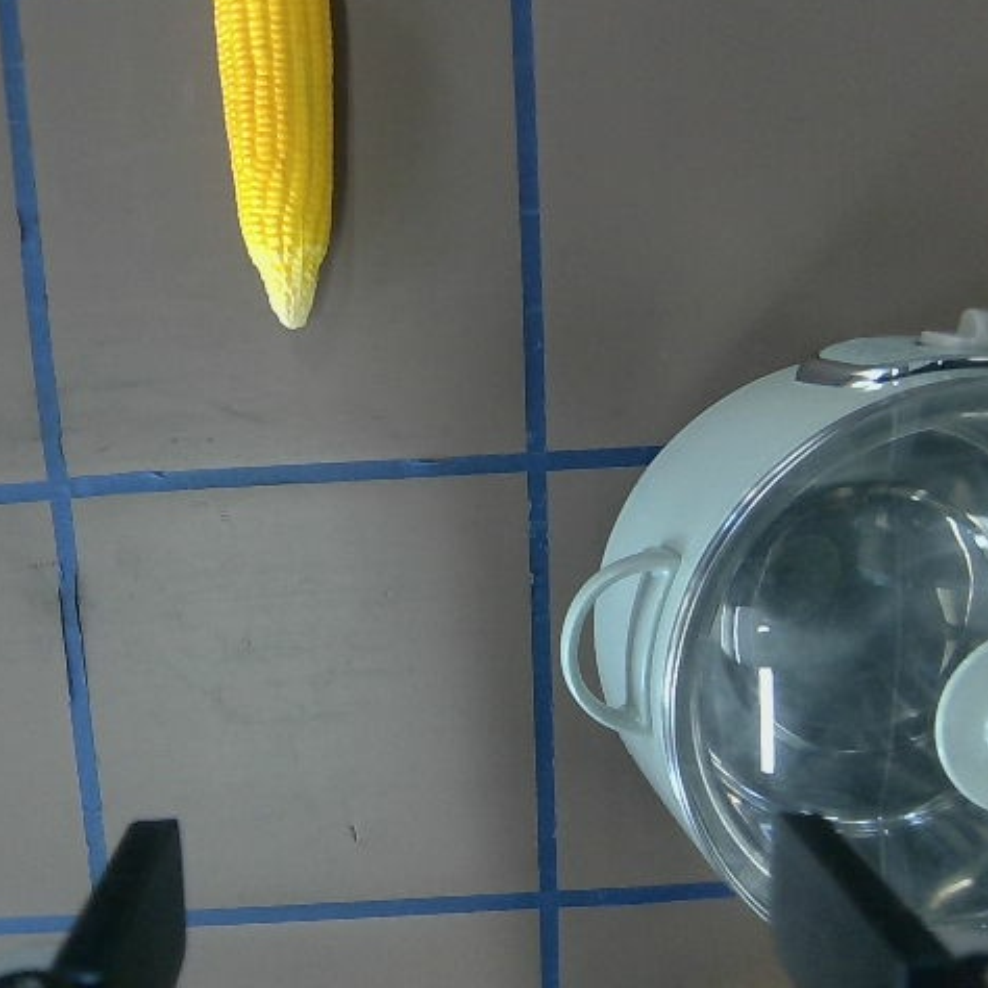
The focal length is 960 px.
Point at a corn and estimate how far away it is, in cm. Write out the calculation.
Pixel: (278, 132)
Opposite edges: (231, 160), (337, 153)
Span in pixels = √((337 − 231)² + (160 − 153)²) = 106 px
True span ≈ 4.8 cm
Distance from the camera = focal length × true span / span in pixels = 960 × 4.8 / 106 = 43.5 cm
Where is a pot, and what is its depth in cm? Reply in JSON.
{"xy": [699, 488], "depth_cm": 38.4}
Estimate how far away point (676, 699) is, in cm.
35.9
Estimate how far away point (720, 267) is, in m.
0.468
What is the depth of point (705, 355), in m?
0.474
